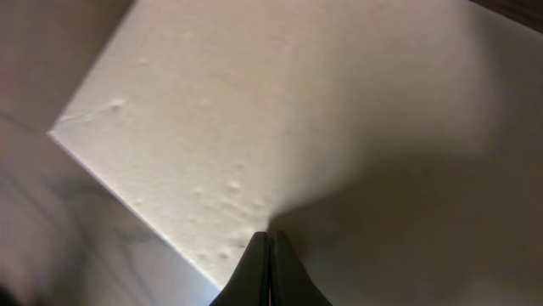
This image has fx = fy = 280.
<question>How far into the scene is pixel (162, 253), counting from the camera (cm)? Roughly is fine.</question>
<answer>25 cm</answer>
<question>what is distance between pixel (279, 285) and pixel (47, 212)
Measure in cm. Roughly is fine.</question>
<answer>34 cm</answer>
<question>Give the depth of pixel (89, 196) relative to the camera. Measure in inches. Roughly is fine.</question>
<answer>11 in</answer>
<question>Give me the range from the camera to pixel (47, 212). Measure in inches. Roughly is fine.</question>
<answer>12 in</answer>
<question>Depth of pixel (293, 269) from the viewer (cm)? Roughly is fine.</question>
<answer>7 cm</answer>
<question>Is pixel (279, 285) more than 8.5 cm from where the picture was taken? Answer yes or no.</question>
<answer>No</answer>
